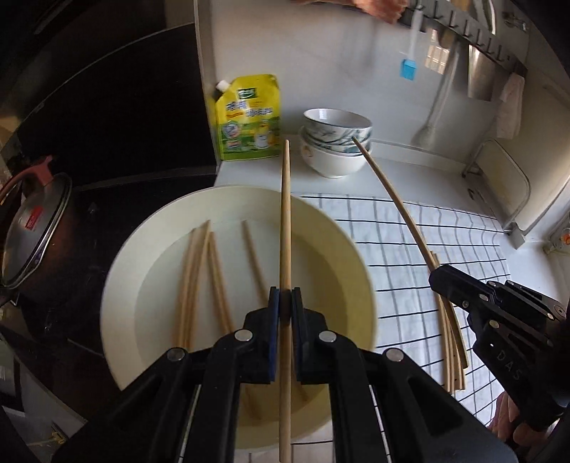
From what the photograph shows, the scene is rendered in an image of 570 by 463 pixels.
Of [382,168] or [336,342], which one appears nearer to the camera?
[336,342]

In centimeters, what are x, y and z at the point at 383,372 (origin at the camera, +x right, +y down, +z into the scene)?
(3.5, 4.7, 6.0)

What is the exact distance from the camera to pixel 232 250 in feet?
0.904

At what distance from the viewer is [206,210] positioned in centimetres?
27.8

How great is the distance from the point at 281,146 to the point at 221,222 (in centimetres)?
23.4

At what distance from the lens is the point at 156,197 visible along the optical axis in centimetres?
36.6

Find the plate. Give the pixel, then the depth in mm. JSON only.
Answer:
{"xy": [135, 256], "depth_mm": 225}

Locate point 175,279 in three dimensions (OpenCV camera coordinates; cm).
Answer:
(-13.8, 5.1, 24.9)

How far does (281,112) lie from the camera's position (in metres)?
0.382

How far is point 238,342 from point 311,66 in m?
0.432

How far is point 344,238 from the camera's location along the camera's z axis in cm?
22.9

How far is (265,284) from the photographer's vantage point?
0.827 ft

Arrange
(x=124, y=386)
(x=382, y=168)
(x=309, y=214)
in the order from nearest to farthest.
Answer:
(x=124, y=386) < (x=309, y=214) < (x=382, y=168)

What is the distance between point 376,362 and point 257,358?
0.147ft

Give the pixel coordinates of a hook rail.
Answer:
[473, 35]

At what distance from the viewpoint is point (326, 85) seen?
0.338m

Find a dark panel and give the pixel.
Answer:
(107,107)

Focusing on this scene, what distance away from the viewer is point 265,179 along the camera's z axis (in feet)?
1.307

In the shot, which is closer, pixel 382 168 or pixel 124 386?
pixel 124 386

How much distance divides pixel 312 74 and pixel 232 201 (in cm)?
28.9
